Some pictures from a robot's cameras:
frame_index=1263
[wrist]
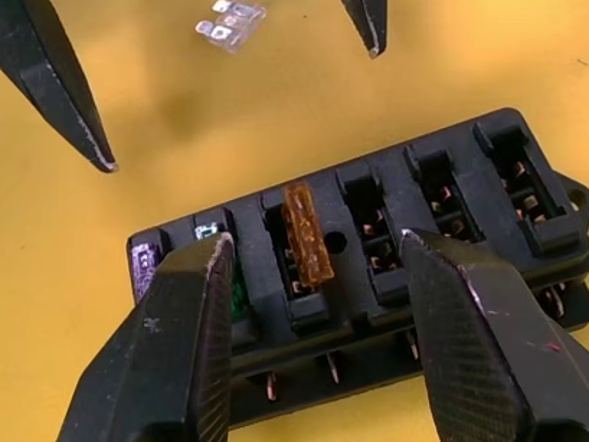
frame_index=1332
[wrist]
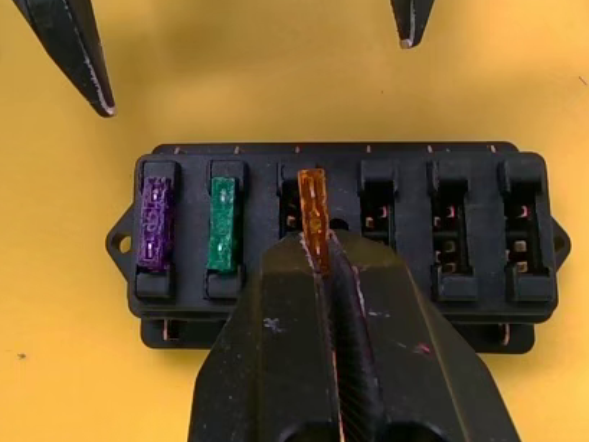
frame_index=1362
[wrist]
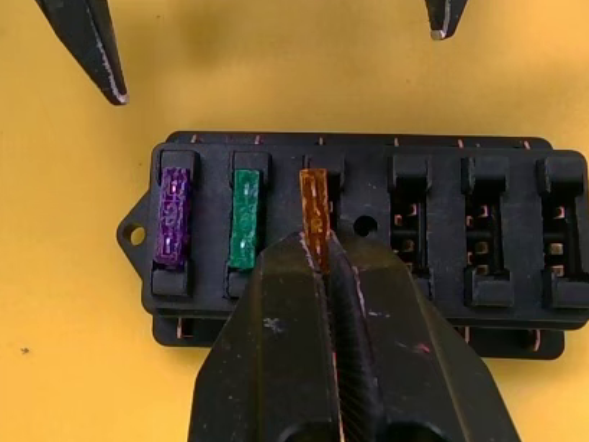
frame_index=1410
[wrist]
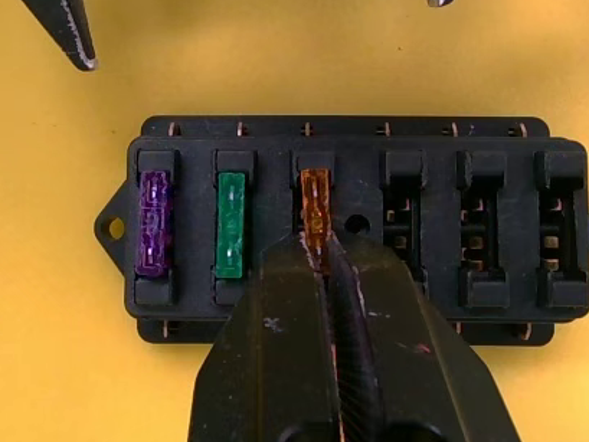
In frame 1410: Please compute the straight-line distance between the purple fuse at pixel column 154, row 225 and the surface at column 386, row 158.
Roughly 0.044 metres
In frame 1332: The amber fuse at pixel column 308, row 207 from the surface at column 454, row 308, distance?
Roughly 0.037 metres
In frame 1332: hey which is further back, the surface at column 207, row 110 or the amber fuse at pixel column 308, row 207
The surface at column 207, row 110
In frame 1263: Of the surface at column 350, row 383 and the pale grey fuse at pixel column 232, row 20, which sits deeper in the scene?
The pale grey fuse at pixel column 232, row 20
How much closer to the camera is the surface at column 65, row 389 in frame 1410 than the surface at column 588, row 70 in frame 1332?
0.031 metres
